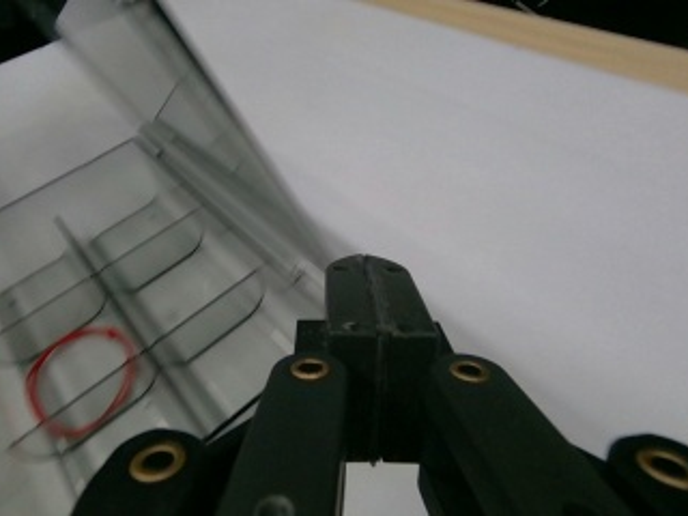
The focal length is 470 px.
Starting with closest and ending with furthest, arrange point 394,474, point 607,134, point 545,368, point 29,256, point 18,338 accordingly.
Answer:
point 394,474
point 545,368
point 18,338
point 29,256
point 607,134

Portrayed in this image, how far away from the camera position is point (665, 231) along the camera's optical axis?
23.6 centimetres

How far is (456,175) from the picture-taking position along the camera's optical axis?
0.279 metres

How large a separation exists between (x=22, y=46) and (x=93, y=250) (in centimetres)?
39.3

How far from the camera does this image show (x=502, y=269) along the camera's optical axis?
231mm

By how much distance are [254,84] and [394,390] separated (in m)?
0.350

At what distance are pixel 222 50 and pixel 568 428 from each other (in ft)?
1.326

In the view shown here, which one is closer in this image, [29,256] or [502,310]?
[502,310]

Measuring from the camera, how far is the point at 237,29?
45.0cm

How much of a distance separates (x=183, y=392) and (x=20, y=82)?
406 millimetres

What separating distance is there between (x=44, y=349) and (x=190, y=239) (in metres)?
0.091

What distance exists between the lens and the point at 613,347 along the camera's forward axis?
0.200m

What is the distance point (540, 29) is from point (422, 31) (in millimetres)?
109

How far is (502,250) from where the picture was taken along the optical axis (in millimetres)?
239

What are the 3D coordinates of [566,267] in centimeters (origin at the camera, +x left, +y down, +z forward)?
(-10.5, 0.5, 22.8)

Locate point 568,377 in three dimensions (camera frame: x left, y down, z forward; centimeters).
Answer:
(-9.0, 4.8, 19.3)

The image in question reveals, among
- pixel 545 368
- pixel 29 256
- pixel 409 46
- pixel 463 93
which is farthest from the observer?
pixel 409 46

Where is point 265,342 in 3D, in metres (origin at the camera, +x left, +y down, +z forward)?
(0.037, 0.040, 0.217)

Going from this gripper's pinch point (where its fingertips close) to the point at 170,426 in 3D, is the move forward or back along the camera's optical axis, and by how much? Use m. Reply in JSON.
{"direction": "forward", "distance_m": 0.082}

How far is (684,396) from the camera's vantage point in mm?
184

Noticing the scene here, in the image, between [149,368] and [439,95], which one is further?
[439,95]

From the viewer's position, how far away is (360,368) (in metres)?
0.073

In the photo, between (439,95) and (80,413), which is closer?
(80,413)

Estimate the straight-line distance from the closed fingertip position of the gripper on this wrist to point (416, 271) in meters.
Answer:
0.128

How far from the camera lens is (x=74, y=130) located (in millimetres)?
363

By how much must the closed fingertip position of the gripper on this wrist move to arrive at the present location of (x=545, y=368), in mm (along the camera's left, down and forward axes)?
(-80, 39, 84)

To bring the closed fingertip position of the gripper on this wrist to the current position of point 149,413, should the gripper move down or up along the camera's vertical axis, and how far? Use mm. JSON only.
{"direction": "down", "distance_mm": 62}
